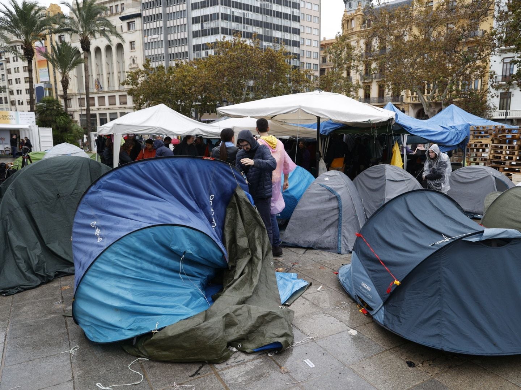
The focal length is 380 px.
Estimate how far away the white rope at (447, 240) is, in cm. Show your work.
Opposite edges: (428, 245), (470, 233)
Real size ≈ 40.7 cm
Size in the image = √((470 − 428)² + (245 − 233)²) = 44 px
Depth = focal length × real size ÷ size in the image = 380 × 40.7 ÷ 44 = 351.5 cm
